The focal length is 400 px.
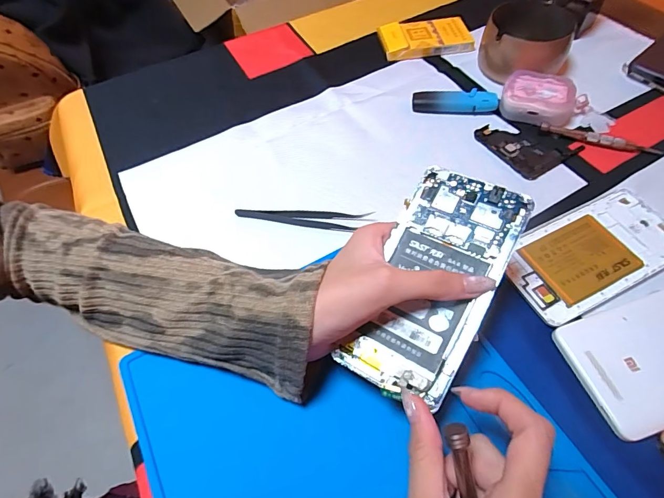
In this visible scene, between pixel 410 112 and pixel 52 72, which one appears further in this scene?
pixel 52 72

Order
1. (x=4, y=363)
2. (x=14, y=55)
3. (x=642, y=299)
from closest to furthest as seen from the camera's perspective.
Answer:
(x=642, y=299) → (x=14, y=55) → (x=4, y=363)

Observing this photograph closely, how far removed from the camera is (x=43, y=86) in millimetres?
735

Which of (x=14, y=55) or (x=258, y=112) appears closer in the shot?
(x=258, y=112)

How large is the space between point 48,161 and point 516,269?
572 millimetres

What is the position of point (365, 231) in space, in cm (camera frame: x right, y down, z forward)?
(2.2, -1.1, 26.2)

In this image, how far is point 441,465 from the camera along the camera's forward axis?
197 millimetres

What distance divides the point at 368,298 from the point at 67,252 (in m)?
0.209

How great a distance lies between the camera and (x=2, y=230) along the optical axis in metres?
0.277

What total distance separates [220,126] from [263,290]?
0.245 m

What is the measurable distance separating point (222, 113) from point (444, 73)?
0.248m

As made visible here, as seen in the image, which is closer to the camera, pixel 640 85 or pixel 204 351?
pixel 204 351

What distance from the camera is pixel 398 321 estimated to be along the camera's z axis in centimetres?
24.3

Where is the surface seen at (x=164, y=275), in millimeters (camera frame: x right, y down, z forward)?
(-108, 17, 260)

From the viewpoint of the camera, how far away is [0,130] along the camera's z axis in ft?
2.424

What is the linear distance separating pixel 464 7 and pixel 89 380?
3.923ft

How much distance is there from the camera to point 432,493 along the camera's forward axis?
0.624ft

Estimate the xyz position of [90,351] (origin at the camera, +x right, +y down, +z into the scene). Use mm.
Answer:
(-669, 283, 1119)

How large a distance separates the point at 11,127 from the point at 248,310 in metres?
0.787

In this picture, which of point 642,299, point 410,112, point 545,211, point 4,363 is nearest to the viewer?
point 642,299

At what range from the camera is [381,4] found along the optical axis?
0.537 m

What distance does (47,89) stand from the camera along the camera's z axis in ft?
2.427

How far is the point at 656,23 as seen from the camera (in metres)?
0.470
